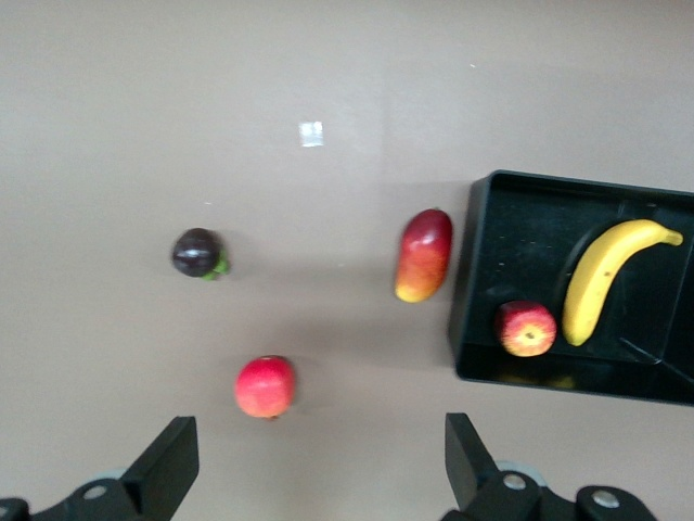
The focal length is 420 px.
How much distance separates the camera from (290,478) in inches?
24.69

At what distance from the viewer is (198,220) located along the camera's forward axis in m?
0.556

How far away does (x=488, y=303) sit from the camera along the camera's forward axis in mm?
571

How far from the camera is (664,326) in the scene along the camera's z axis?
1.875 feet

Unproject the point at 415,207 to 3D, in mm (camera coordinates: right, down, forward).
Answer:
(85, -74, 547)

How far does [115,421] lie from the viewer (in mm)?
617

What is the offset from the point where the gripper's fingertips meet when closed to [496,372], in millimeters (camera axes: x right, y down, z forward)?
(186, 68, 342)

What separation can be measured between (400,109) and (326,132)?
0.317ft

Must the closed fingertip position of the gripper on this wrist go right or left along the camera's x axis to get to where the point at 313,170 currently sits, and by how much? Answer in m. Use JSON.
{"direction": "left", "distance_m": 0.036}

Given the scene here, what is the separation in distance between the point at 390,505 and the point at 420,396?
0.183 metres

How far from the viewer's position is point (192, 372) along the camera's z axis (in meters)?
0.598

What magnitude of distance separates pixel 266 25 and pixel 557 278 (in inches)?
19.47

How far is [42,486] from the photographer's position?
642mm

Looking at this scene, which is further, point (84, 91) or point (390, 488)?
point (390, 488)

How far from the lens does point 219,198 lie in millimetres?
550

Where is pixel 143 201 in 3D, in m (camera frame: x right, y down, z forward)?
(-0.274, -0.084, 0.553)

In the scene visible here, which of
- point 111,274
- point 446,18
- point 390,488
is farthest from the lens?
point 390,488

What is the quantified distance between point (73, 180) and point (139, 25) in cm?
21.5

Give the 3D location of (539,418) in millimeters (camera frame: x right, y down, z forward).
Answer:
(272, 221, 601)

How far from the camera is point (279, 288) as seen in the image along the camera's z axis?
57.1 cm

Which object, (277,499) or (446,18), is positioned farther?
(277,499)

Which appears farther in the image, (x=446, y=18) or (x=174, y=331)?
(x=174, y=331)

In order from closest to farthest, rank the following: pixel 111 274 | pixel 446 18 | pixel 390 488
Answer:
pixel 446 18, pixel 111 274, pixel 390 488

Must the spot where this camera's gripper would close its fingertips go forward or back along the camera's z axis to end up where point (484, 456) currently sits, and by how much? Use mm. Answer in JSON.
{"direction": "back", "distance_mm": 46}

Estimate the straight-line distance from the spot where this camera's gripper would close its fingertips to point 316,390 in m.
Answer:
0.451

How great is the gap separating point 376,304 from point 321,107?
0.264 m

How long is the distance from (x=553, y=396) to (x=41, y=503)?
0.790 m
